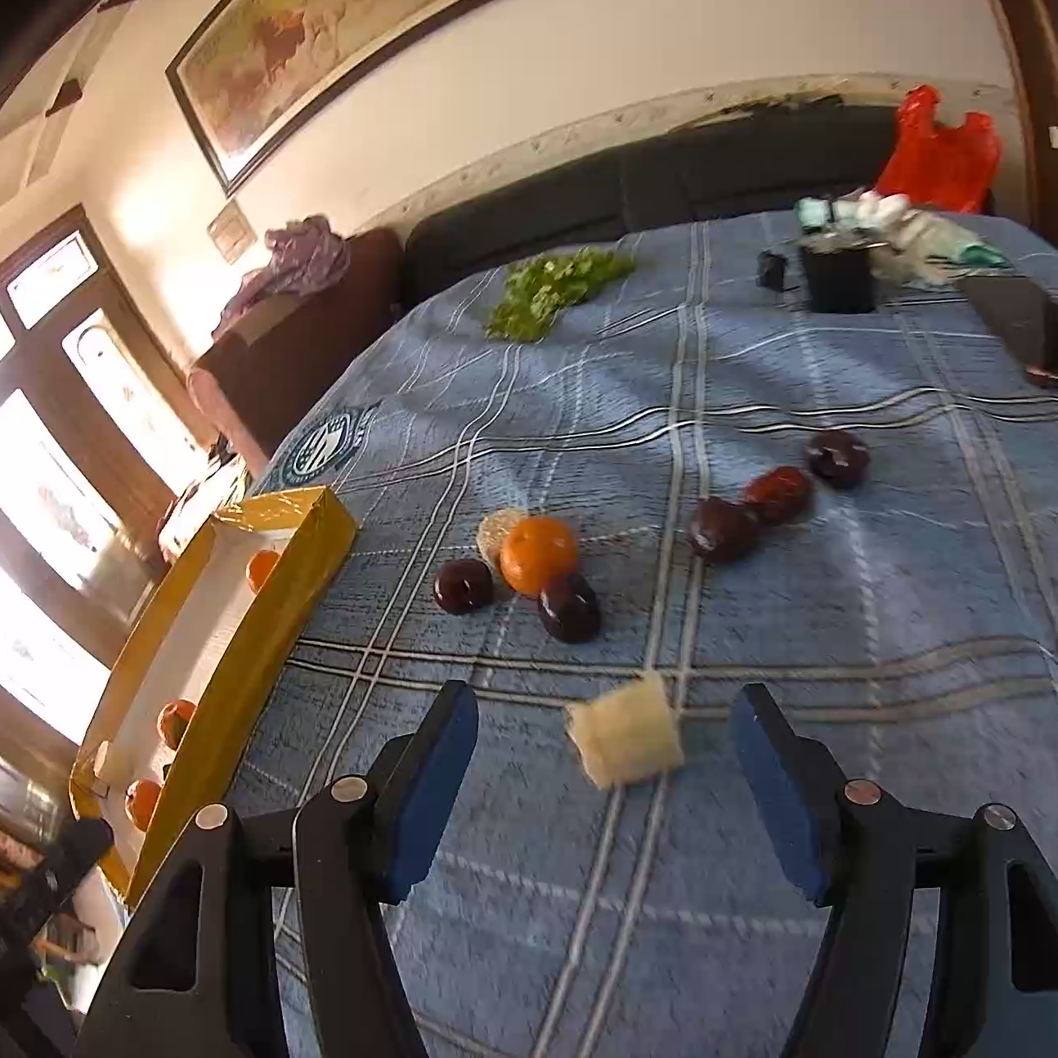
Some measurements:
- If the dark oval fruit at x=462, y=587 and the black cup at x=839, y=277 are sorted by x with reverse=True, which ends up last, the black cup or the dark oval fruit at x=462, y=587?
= the dark oval fruit
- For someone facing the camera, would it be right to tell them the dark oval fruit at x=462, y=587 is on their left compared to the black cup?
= no
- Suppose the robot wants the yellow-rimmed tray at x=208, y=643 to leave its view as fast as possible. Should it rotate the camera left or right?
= right
